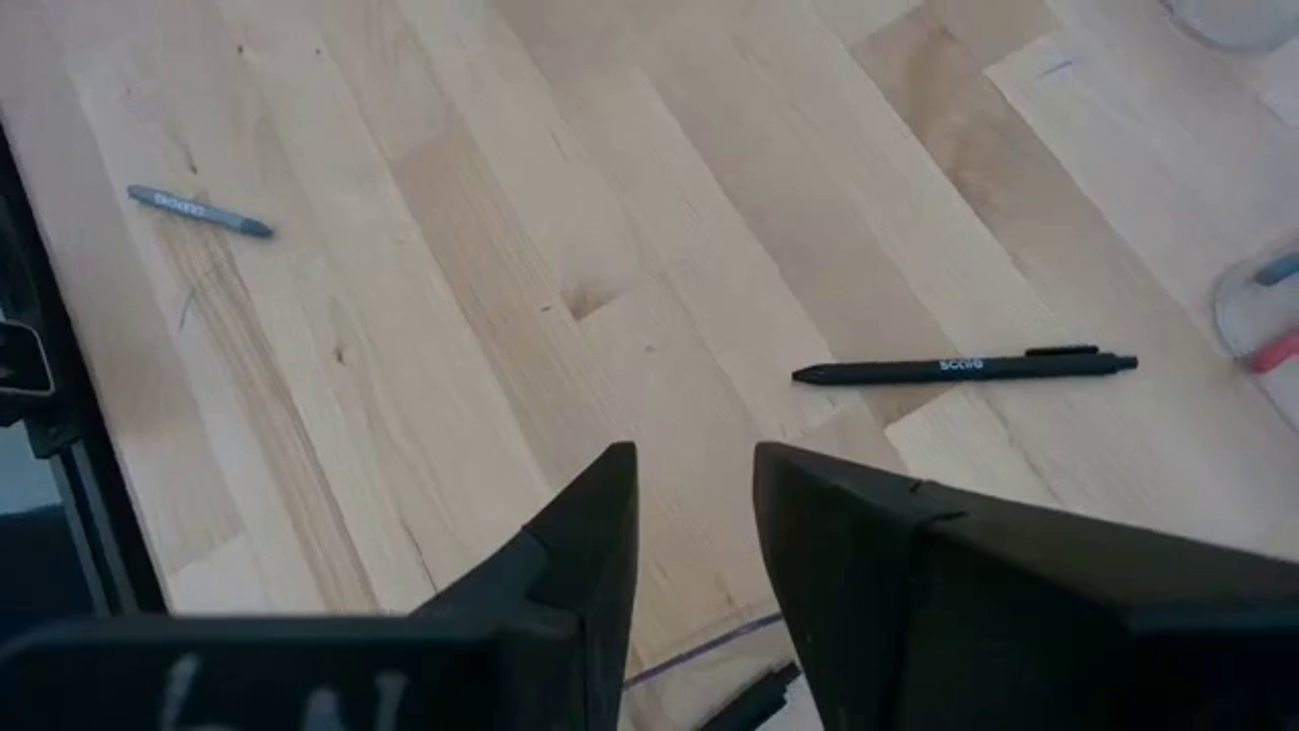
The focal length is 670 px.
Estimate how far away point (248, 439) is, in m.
0.33
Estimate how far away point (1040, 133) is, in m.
0.32
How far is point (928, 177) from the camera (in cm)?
31.8
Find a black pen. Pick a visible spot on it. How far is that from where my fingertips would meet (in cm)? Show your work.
Where the fingertips would meet: at (714, 477), depth: about 10.9 cm
Black pen: at (1066, 362), depth: about 28.5 cm
Ahead = object depth - fingertip depth = 28.5 - 10.9 = 17.6 cm
Right of the fingertips: about 16.9 cm
Down from the fingertips: about -1.9 cm
Straight-line distance = sqrt(ahead^2 + right^2 + down^2) = sqrt(17.6^2 + 16.9^2 + (-1.9)^2) = 24.5 cm
